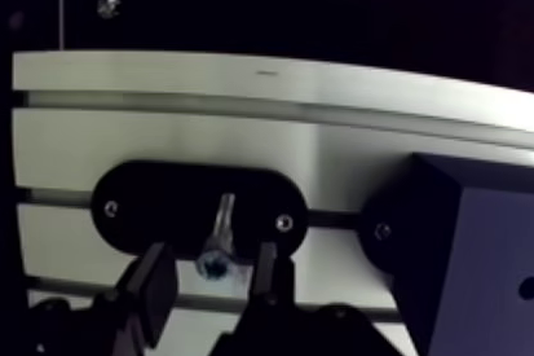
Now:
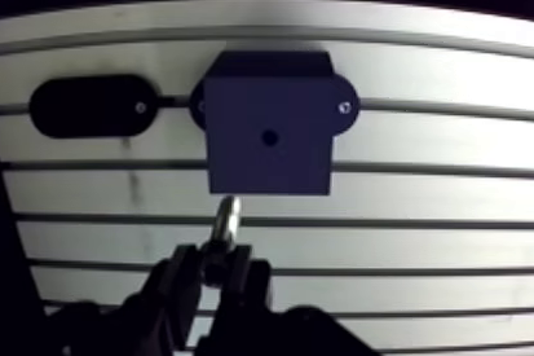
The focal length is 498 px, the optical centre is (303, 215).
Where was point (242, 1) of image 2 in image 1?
[449, 84]
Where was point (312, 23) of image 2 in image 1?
[527, 128]
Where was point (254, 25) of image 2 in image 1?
[460, 120]
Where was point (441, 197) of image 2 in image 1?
out of view
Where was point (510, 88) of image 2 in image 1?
out of view
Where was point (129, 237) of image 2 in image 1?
out of view
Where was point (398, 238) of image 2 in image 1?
out of view
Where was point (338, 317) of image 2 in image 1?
out of view
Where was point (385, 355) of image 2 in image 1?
out of view
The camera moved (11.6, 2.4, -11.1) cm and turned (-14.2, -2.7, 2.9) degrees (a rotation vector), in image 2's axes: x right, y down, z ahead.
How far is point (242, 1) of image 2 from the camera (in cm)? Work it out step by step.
Match in image 1: (449, 84)
Lens distortion: too large to triangulate
Depth ≈ 30.8 cm
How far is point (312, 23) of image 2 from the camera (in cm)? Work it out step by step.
Match in image 1: (527, 128)
Lens distortion: too large to triangulate
Depth ≈ 31.7 cm
